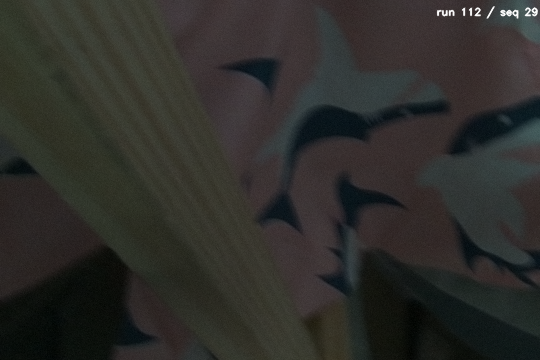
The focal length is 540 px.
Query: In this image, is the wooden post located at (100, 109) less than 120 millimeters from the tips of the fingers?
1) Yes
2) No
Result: 1
